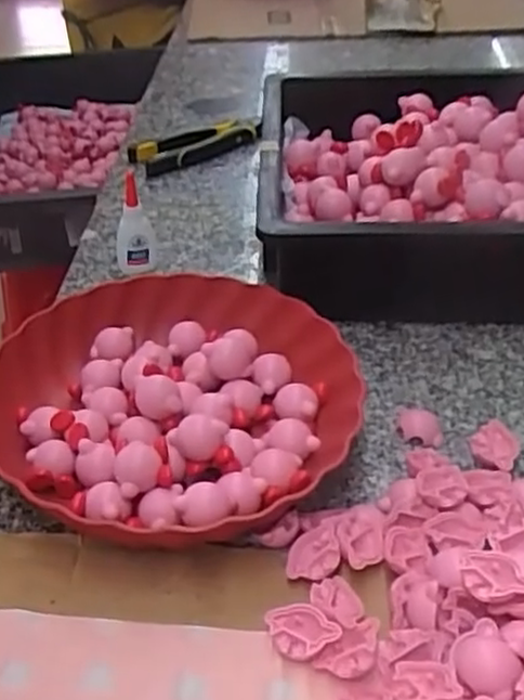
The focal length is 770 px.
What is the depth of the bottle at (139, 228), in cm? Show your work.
Edges: (129, 169), (137, 274)
Real size ≈ 9.1 cm
Size in pixels = √((137 - 129)² + (274 - 169)²) = 105 px
Distance from the camera = focal length × real size / size in pixels = 770 × 9.1 / 105 = 66.7 cm
